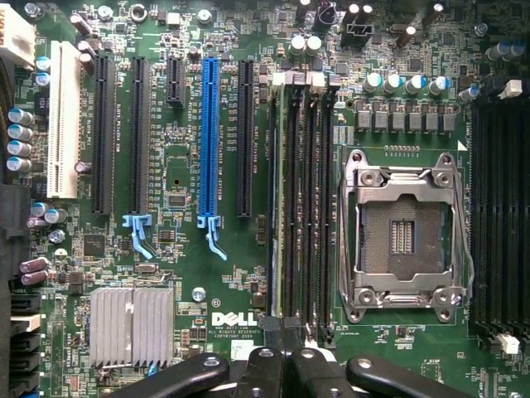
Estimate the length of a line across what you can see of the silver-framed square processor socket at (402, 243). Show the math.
Physical size ≈ 8.5 cm
Edges: (402, 167), (402, 308)
Size in the image = 308 − 167 = 141 px
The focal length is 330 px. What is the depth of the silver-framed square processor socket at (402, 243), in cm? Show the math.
Distance from the camera = focal length × physical size / size in the image = 330 × 8.5 / 141 = 19.9 cm
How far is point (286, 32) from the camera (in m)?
0.198
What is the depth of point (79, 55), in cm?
18.2
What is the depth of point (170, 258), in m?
0.193
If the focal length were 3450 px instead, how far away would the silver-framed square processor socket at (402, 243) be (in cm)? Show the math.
Distance from the camera = focal length × physical size / size in the image = 3450 × 8.5 / 141 = 208.0 cm
